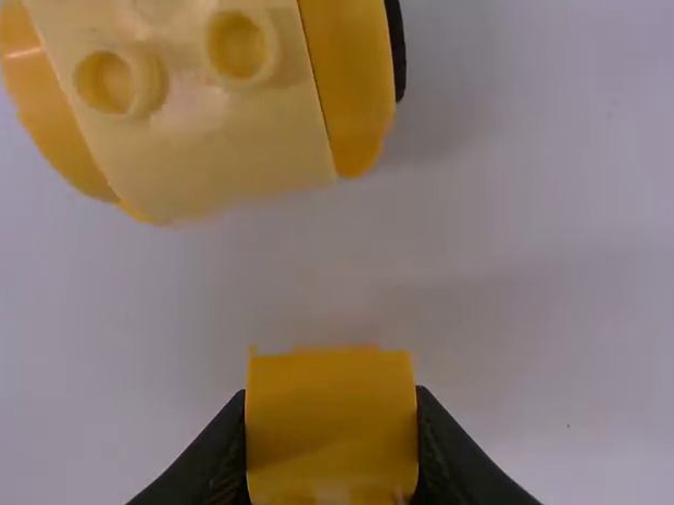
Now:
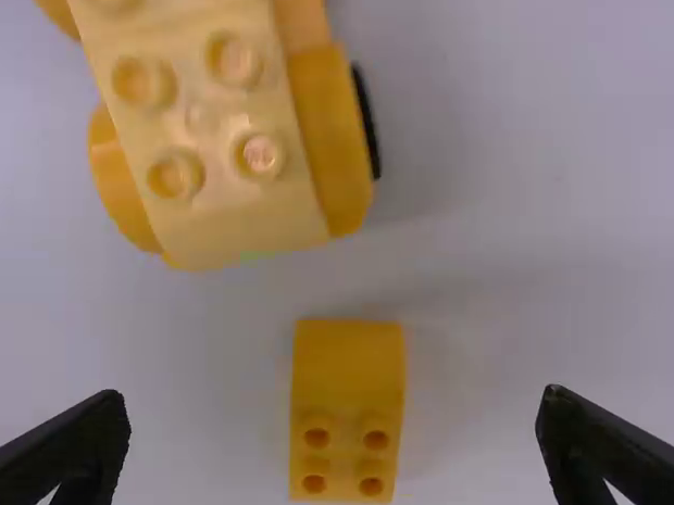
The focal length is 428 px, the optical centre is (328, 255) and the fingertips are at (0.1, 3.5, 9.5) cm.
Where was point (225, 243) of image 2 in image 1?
[201, 178]
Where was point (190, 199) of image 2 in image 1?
[147, 115]
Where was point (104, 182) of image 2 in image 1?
[26, 104]
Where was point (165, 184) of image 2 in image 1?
[109, 94]
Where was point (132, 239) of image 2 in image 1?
[75, 183]
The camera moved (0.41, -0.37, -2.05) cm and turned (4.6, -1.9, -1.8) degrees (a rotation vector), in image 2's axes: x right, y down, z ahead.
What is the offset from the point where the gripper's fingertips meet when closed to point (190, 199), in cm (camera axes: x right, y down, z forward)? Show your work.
Match in image 1: (147, 115)
Lens distortion: small
Corrected for the turn = (147, 115) rotated by (-4.6, 1.9, 1.8) degrees = (171, 149)
Disparity in y = 149 − 199 = -50 px
Pixels from centre = 149 − 255 = -106 px
Depth = (focal length × move down − pixels from centre × move ahead) / disparity = (428 × (-0.37) − (-106) × (-2.05)) / (-50) = (-158.36 − 217.3) / (-50) = -375.66 / (-50) = 7.5 cm
Right of the camera = (x − centre x) × depth / focal length = (190 − 328) × 7.5 / 428 = -2.4 cm
Down from the camera = (y − centre y) × depth / focal length = (199 − 255) × 7.5 / 428 = -1.0 cm
From the fingertips = (right, down, depth) − fingertips = (-2.4, -1.0, 7.5) − (0.1, 3.5, 9.5) = (-2.5, -4.5, -2.0) cm
If I closed now, would that point be between the fingertips? no
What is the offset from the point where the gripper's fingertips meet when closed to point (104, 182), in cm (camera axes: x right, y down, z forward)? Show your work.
Match in image 1: (26, 104)
Lens distortion: small
Corrected for the turn = (26, 104) rotated by (-4.6, 1.9, 1.8) degrees = (58, 136)
Disparity in x = 58 − 104 = -46 px
Pixels from centre = 58 − 328 = -270 px
Depth = (focal length × move right − pixels from centre × move ahead) / disparity = (428 × 0.41 − (-270) × (-2.05)) / (-46) = (175.48 − 553.5) / (-46) = -378.02 / (-46) = 8.2 cm
Right of the camera = (x − centre x) × depth / focal length = (104 − 328) × 8.2 / 428 = -4.3 cm
Down from the camera = (y − centre y) × depth / focal length = (182 − 255) × 8.2 / 428 = -1.4 cm
From the fingertips = (right, down, depth) − fingertips = (-4.3, -1.4, 8.2) − (0.1, 3.5, 9.5) = (-4.4, -4.9, -1.3) cm
If I closed now, would that point be between the fingertips? no
